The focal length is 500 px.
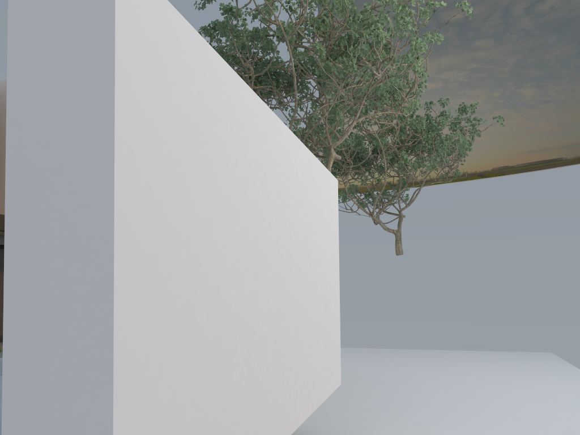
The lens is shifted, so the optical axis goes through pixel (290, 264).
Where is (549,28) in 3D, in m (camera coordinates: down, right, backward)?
(-7.70, 8.45, -16.26)

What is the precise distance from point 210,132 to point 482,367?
9714 millimetres

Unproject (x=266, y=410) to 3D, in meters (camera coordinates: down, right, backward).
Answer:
(0.95, -0.15, -3.26)

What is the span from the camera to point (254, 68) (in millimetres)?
7981

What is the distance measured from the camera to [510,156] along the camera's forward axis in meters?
17.0

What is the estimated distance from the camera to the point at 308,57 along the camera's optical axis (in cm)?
804

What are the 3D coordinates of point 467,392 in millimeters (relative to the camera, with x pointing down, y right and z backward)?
(2098, 2910, -8194)

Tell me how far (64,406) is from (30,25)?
1438mm

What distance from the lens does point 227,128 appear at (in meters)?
2.76

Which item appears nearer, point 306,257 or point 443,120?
point 306,257

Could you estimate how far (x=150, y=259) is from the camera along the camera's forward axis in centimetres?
198

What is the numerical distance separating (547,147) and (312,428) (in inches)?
555

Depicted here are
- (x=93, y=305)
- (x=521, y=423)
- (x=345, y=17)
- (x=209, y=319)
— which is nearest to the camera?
(x=93, y=305)

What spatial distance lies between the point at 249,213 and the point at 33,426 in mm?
1667

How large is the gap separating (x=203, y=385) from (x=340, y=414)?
484 centimetres

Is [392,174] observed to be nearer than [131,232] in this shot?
No

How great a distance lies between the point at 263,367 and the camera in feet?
10.6

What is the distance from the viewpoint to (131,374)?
1845 millimetres

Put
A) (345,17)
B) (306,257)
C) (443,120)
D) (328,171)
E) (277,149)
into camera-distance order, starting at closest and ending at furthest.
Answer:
(277,149) → (306,257) → (328,171) → (345,17) → (443,120)

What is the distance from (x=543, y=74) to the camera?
644 inches

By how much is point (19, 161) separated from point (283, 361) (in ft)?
7.48

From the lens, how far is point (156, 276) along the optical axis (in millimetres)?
2025

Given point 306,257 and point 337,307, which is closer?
point 306,257
